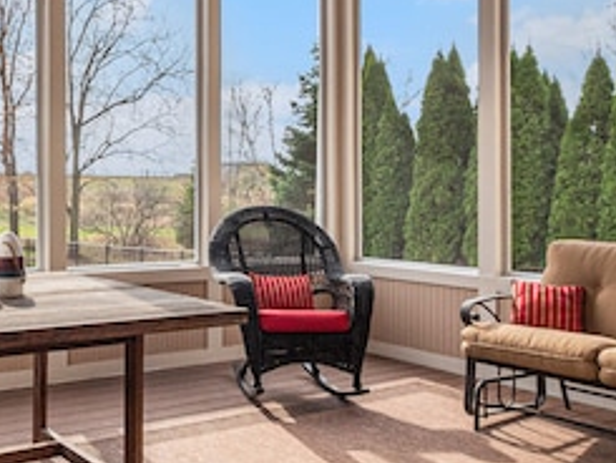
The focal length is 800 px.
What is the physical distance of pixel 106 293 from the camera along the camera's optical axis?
124 inches

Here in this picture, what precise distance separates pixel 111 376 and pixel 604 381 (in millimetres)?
2740

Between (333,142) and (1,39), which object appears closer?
(1,39)

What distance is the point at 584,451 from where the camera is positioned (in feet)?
13.7

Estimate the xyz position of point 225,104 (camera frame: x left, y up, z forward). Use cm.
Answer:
(61, 91, 574)

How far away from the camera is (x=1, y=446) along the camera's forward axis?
3531 millimetres

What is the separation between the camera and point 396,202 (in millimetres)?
6178

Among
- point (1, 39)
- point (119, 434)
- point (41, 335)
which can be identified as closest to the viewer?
point (41, 335)

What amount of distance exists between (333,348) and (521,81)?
2.13 metres

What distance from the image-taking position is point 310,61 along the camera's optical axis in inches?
246

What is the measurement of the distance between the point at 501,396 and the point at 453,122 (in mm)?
1875

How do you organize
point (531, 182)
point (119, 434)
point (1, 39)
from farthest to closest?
point (531, 182)
point (1, 39)
point (119, 434)

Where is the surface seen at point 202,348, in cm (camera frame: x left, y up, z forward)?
(76, -82, 565)

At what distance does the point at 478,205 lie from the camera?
5.64 metres

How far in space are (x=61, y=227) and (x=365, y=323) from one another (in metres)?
1.92

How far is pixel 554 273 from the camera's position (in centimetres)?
486

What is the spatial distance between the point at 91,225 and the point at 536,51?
3.00 metres

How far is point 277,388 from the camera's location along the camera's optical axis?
5027mm

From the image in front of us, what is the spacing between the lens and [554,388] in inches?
212

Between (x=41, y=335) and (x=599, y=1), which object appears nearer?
(x=41, y=335)

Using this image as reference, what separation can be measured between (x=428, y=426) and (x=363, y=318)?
0.73 meters

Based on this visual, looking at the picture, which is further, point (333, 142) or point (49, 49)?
point (333, 142)

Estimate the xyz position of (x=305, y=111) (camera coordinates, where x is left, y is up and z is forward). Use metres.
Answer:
(0.05, 0.92, 6.26)
